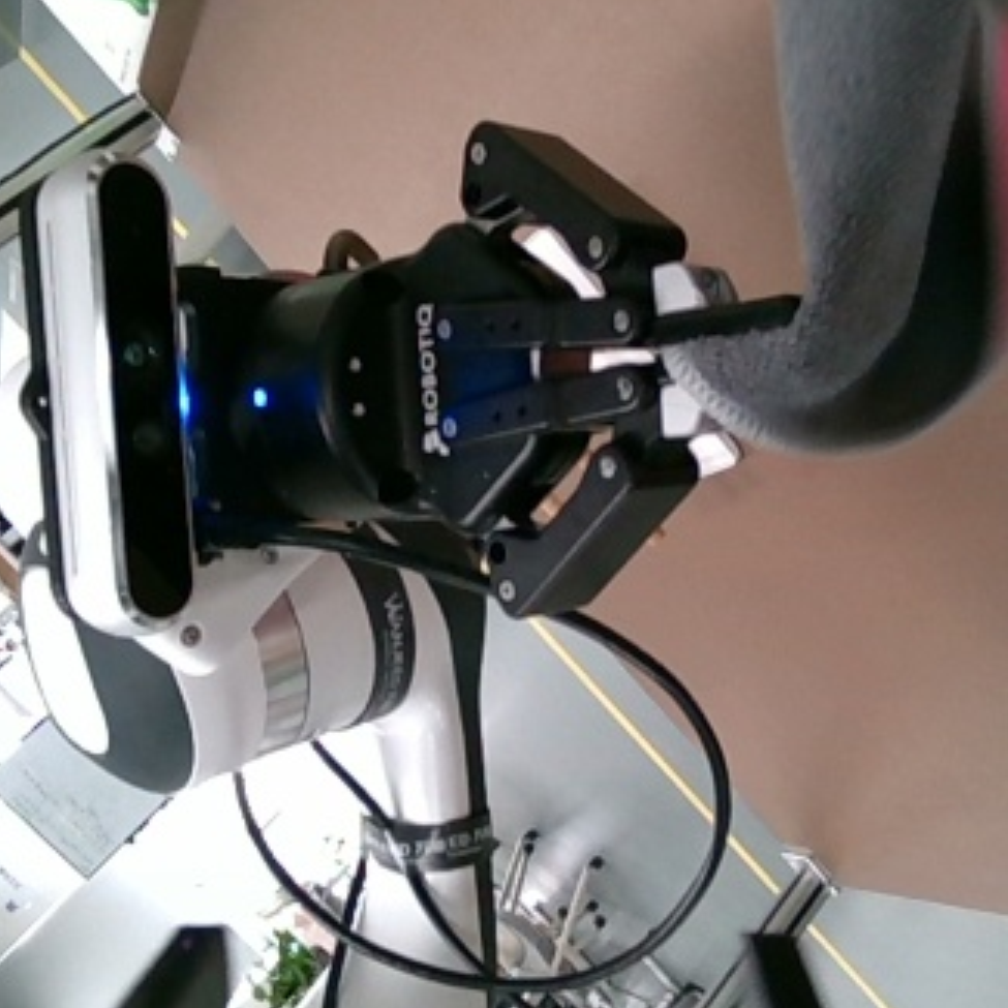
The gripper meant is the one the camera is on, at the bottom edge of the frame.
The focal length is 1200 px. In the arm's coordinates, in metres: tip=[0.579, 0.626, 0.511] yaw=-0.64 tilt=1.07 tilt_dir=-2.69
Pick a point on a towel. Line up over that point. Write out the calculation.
Towel: at (888, 138)
Where the gripper would land: right of the picture
Error right in the picture: about -0.044 m
Error up in the picture: about 0.009 m
Picture right, in the arm's axes = (cos(yaw), sin(yaw)) = (cos(-0.64), sin(-0.64)) = (0.802, -0.597)
Picture up, in the arm's axes = (-sin(yaw), cos(yaw)) = (0.597, 0.802)
Move = error right * picture right + error up * picture up = -0.044 * (0.802, -0.597) + 0.009 * (0.597, 0.802) = (-0.030, 0.033) m
Target = tip + move = (0.579, 0.626) + (-0.030, 0.033) = (0.549, 0.659) m
Distance to move = sqrt((-0.030)^2 + 0.033^2) = 0.045 m
Lined up before moving (within 0.02 m)? 0.045 >= 0.02, so no
